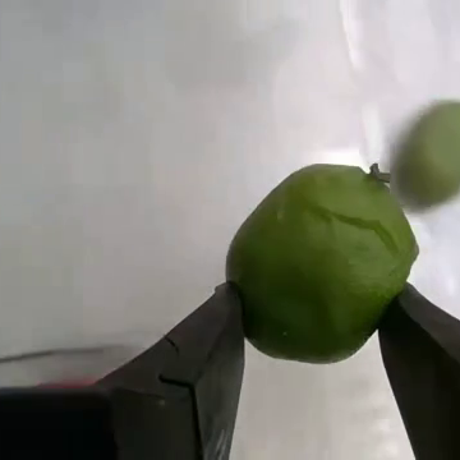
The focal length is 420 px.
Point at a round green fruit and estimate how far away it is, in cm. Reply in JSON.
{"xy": [321, 261], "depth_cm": 9.2}
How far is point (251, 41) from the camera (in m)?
0.26
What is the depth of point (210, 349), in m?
0.07
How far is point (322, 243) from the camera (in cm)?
9.2
